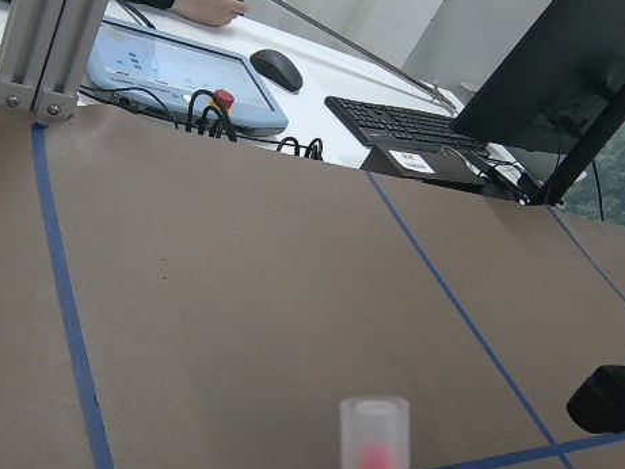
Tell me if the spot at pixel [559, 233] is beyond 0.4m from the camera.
yes
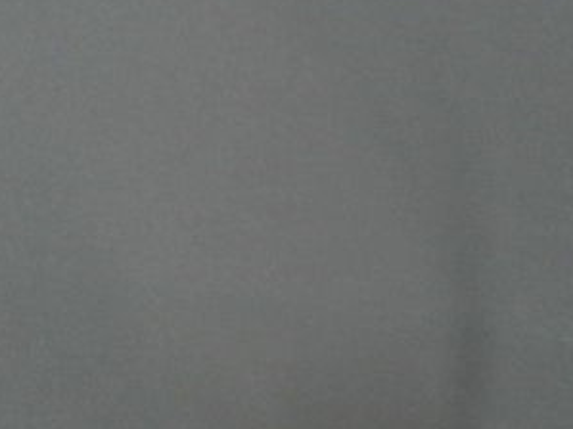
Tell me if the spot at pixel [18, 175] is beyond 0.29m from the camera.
no
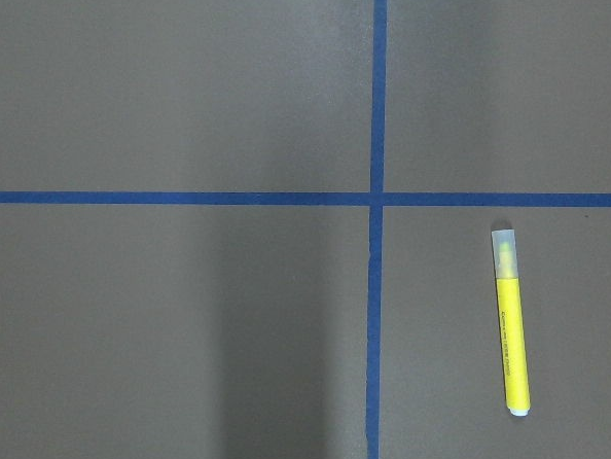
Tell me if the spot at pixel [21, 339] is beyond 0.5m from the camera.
no
